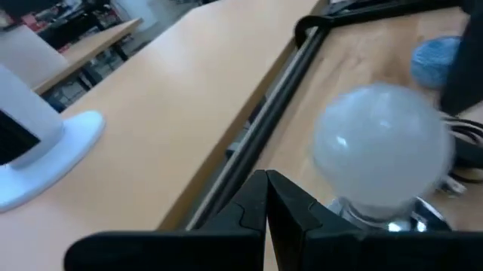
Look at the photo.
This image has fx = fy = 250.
To grasp the bulb at (381, 150), the jaws have to slide right.
The range from the camera to the bulb at (381, 150) is 10.2 centimetres.
